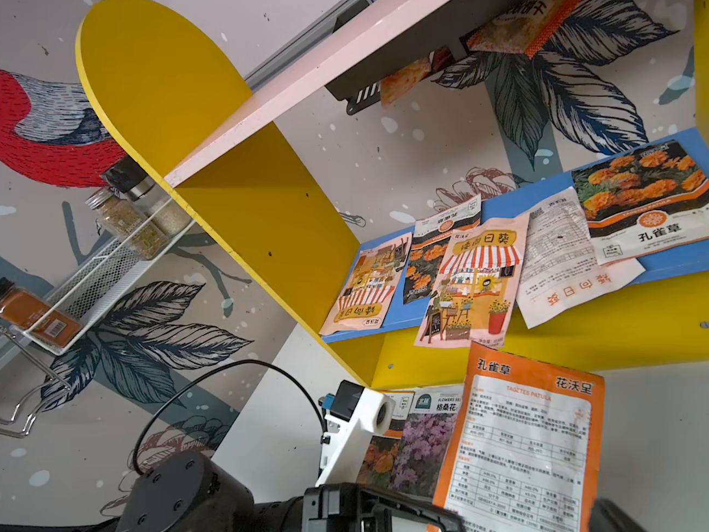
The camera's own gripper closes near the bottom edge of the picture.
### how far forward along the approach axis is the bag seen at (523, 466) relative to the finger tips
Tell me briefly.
Around 5.2 in forward.

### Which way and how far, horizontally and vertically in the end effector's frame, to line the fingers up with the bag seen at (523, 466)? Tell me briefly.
Move the gripper 3.4 in right and 5.1 in down.

